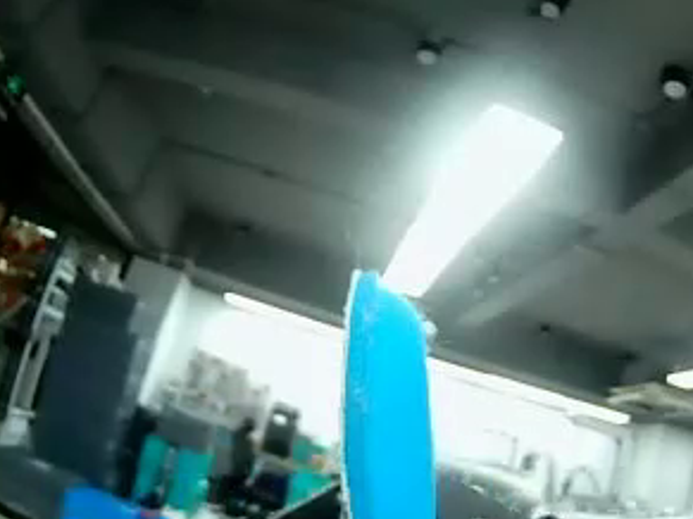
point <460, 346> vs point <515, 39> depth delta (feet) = 8.3
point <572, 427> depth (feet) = 15.6
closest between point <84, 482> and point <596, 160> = point <84, 482>
